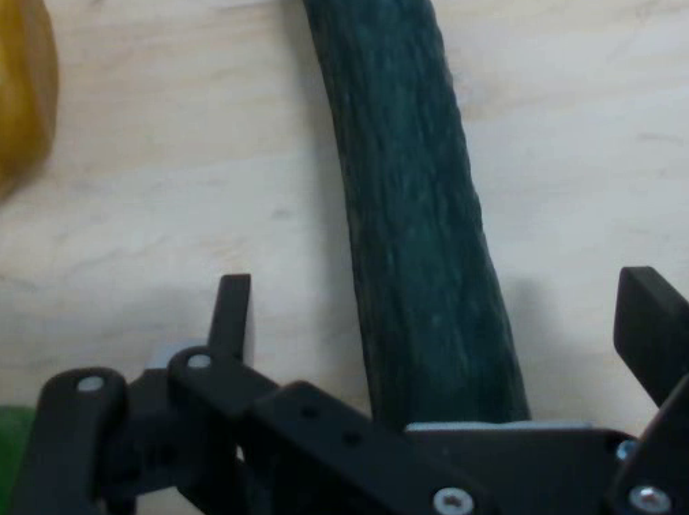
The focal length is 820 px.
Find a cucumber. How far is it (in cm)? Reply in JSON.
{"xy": [441, 363], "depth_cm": 18.8}
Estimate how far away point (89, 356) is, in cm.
22.9
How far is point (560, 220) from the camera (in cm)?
24.4
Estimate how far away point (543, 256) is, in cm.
24.1
